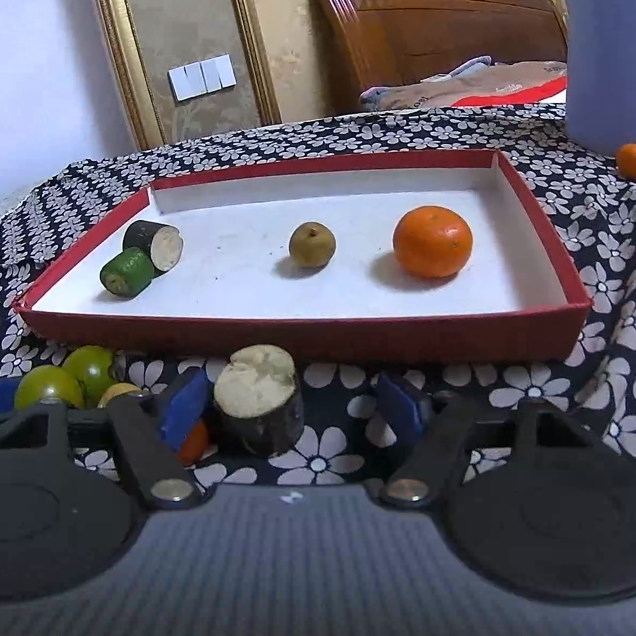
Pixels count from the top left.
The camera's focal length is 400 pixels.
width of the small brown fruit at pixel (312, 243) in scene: 2.8 cm.
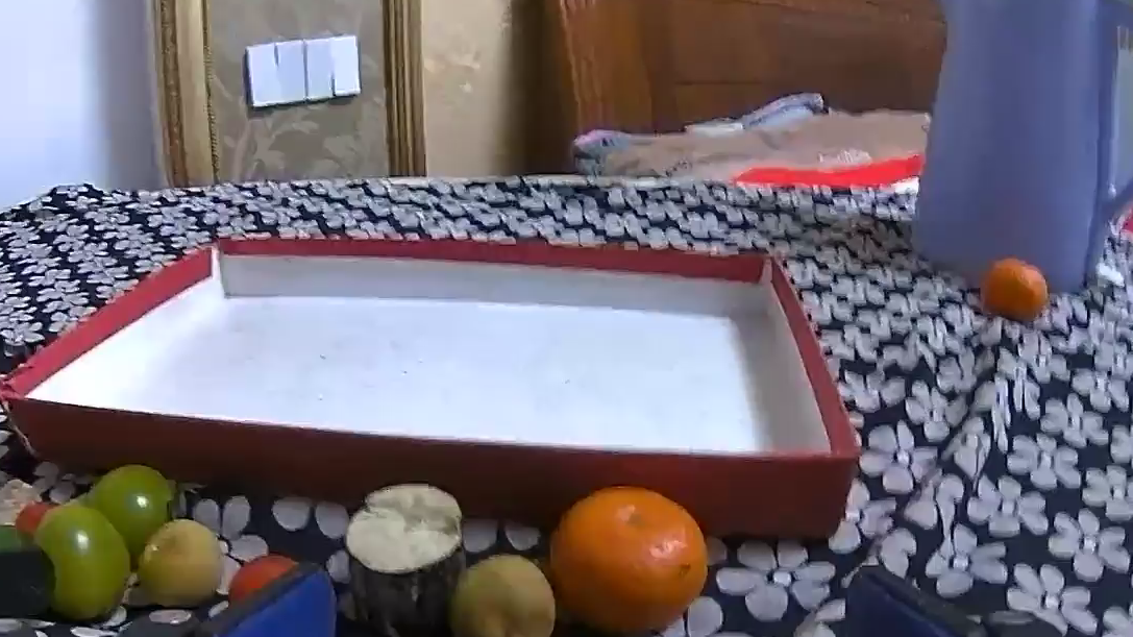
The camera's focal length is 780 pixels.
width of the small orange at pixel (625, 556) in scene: 4.3 cm.
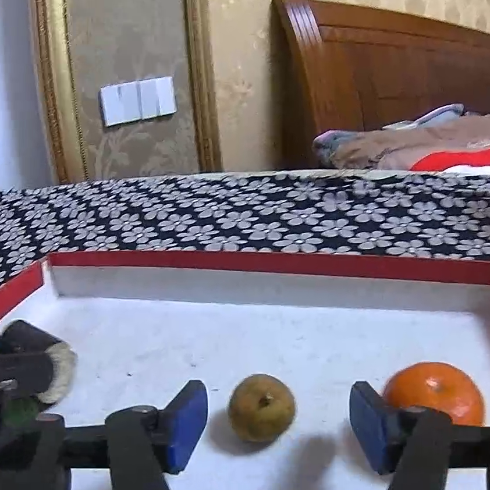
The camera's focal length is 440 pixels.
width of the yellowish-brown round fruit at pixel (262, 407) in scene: 2.9 cm.
